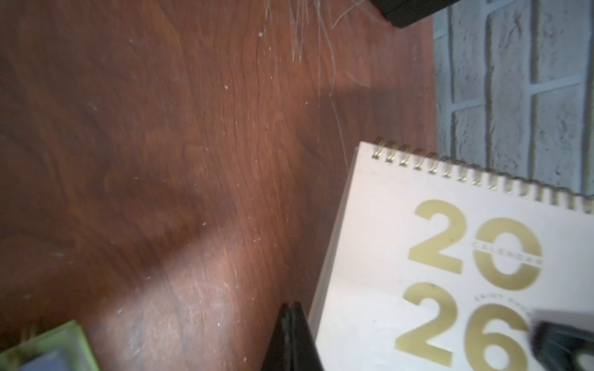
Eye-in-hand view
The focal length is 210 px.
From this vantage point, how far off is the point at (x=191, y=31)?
The depth is 11.9 centimetres.
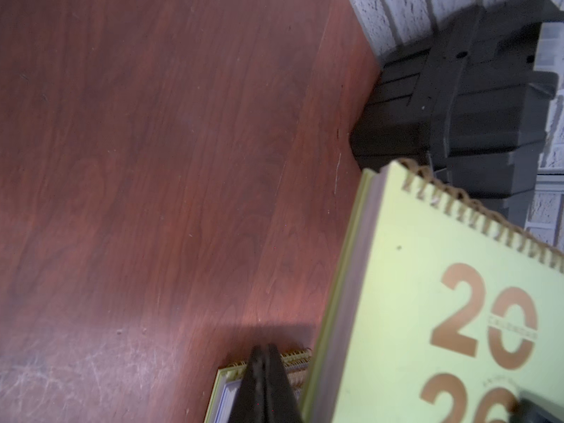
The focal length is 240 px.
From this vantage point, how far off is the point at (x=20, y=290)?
The depth is 11.8 centimetres.
